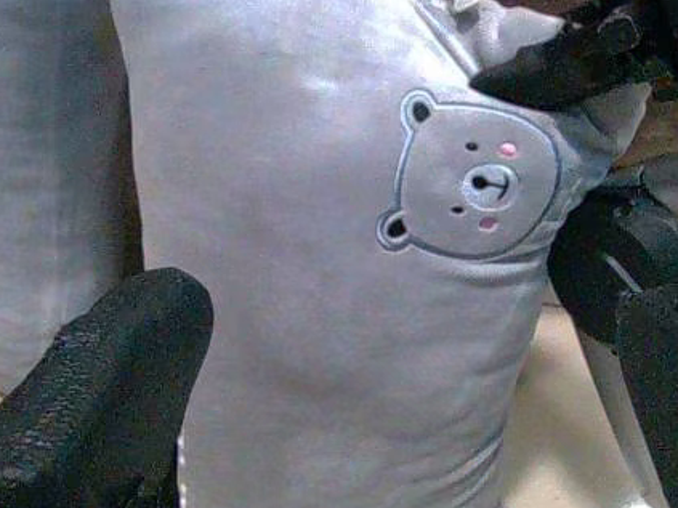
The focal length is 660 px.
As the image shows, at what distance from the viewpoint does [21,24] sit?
0.366m

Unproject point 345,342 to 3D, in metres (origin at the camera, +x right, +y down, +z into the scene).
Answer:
(0.004, 0.046, 0.338)

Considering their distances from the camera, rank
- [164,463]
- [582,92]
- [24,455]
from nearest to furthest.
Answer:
[24,455], [164,463], [582,92]

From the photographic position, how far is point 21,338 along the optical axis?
49.7 centimetres

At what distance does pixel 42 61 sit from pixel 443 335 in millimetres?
274

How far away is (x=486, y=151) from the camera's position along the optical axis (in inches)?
11.92

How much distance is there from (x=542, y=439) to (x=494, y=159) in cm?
37.5

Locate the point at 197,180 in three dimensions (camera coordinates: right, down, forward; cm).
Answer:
(-7.1, -3.7, 33.3)

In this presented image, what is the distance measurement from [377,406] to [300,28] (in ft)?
0.658

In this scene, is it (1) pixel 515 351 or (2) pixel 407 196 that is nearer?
(2) pixel 407 196

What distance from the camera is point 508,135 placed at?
0.302 m

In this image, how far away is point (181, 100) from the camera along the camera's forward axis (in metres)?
0.327

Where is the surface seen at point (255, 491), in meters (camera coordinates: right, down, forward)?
(-0.051, 0.148, 0.409)

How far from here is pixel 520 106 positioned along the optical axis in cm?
30.4

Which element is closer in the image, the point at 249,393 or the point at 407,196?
the point at 407,196

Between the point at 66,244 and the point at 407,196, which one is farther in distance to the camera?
the point at 66,244

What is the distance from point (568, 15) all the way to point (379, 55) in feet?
0.290

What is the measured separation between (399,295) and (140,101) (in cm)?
16.9

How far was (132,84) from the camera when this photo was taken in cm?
35.1

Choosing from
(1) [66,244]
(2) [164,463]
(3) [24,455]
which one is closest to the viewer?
(3) [24,455]

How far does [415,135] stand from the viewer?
0.985 ft

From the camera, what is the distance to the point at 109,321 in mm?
80

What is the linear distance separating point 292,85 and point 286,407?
0.176m
